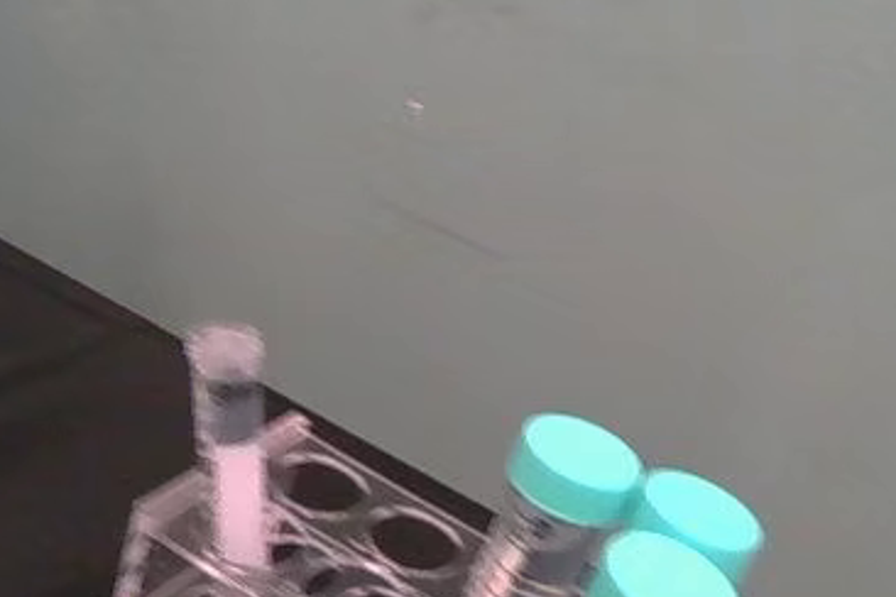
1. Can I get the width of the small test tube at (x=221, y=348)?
1.8 centimetres
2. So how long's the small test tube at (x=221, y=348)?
6.5 centimetres
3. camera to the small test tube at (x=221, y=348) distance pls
24.5 centimetres
